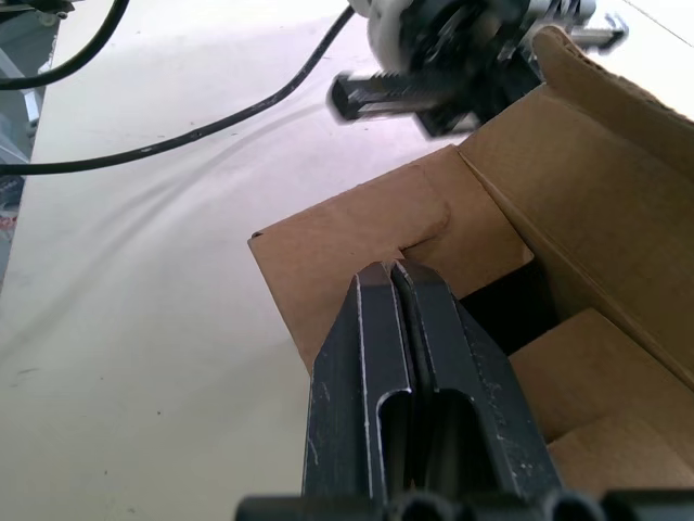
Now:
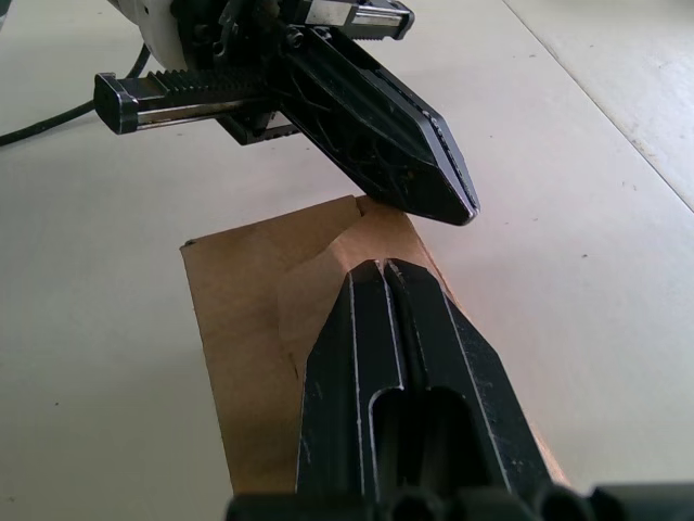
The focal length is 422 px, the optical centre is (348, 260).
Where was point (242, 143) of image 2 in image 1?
moved
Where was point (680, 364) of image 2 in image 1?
out of view
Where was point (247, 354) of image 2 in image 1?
hidden
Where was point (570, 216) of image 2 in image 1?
hidden
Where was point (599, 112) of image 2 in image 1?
[670, 44]
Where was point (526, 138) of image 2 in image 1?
hidden
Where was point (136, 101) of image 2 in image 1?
moved
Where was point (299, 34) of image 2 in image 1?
moved
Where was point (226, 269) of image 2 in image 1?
[318, 248]
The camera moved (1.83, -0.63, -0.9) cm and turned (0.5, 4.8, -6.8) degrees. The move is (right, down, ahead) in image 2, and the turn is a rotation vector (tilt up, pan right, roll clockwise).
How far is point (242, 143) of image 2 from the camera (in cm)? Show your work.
Same point in image 1: it moved, so can't triangulate
Depth ≈ 14.2 cm
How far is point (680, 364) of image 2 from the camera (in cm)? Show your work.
Same point in image 1: out of view, so can't triangulate
Depth ≈ 16.9 cm
